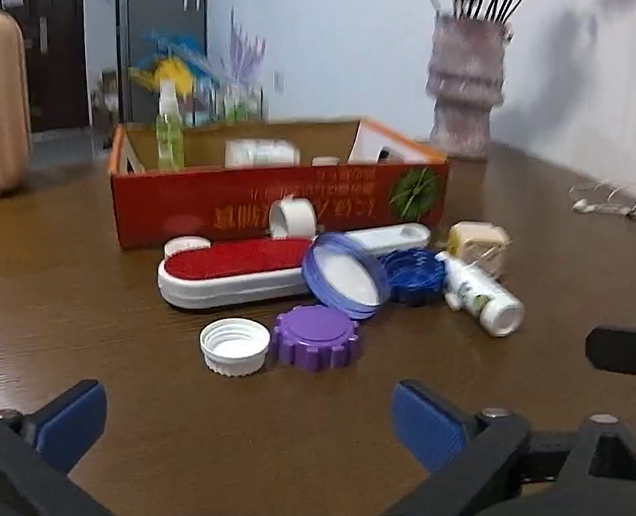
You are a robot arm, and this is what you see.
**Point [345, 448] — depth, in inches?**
9.5

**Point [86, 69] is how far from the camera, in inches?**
162.8

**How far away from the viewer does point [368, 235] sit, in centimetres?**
43.1

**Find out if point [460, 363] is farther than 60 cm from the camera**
No.

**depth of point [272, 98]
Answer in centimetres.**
212.9

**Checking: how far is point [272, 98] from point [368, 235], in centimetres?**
184.3

